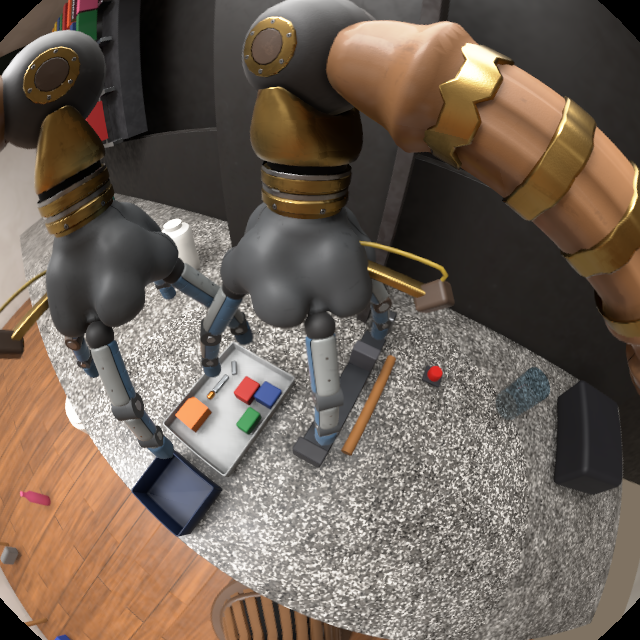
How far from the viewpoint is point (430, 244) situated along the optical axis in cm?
65.4

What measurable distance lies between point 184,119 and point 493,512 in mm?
1992

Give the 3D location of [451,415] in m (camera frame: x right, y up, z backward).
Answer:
(0.317, -0.230, -0.530)

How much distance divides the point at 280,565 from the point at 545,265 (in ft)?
3.020

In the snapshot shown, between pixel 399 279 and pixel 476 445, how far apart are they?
0.550m

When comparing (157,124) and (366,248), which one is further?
(157,124)

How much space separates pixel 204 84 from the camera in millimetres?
759

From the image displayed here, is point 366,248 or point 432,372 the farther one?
point 432,372

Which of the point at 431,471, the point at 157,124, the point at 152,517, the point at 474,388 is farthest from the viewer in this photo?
the point at 157,124

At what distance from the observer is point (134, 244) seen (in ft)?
0.437

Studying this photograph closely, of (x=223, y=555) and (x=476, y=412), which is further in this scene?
(x=476, y=412)

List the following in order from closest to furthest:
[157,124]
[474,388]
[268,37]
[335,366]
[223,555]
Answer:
[268,37] → [335,366] → [223,555] → [474,388] → [157,124]

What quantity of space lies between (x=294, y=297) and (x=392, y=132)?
11.0cm

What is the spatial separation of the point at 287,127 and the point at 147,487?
0.606 m

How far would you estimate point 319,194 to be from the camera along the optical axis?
13.7 cm

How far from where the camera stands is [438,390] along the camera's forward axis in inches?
22.56

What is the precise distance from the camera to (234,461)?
41.5 cm

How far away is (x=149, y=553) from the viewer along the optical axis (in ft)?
2.423

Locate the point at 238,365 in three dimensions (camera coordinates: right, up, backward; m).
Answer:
(-0.194, -0.108, -0.580)

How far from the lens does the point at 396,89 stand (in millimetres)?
63

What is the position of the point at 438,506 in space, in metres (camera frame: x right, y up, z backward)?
(0.247, -0.388, -0.392)

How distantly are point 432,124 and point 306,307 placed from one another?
5.11 inches

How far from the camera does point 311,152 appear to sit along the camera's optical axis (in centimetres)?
11.0
